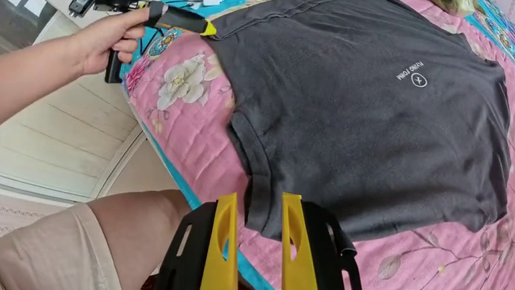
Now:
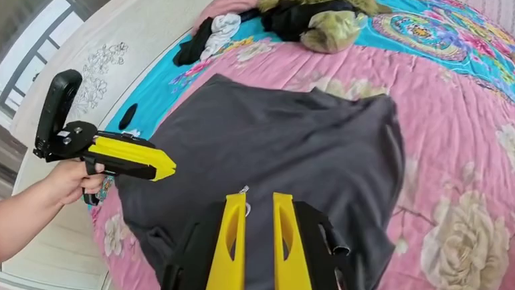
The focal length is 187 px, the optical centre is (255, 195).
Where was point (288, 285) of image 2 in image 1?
moved
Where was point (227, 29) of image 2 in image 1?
out of view
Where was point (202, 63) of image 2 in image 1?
out of view
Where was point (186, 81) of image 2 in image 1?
out of view
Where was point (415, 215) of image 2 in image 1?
[514, 150]
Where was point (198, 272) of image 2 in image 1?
on the gripper
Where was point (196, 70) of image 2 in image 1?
out of view
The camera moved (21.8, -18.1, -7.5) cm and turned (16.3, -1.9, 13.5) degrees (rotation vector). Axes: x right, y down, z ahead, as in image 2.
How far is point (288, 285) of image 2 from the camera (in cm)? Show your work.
In image 1: it moved, so can't triangulate
Depth: about 6.5 cm
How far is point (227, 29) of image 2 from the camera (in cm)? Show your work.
In image 1: out of view, so can't triangulate
Depth: about 59.4 cm
